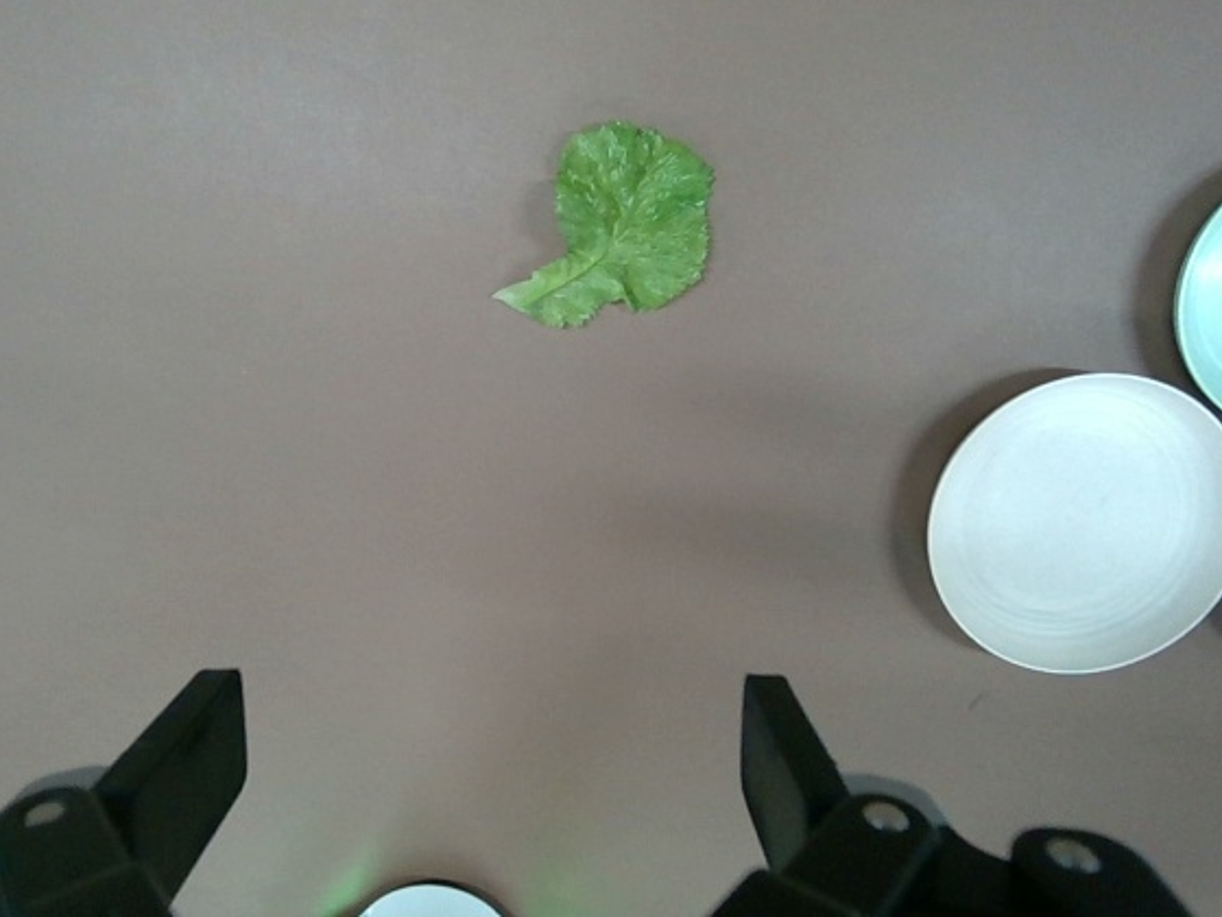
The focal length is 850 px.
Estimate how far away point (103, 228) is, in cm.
61.6
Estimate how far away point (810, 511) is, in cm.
63.7
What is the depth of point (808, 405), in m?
0.622
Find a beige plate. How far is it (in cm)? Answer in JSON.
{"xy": [1081, 522], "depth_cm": 62.0}
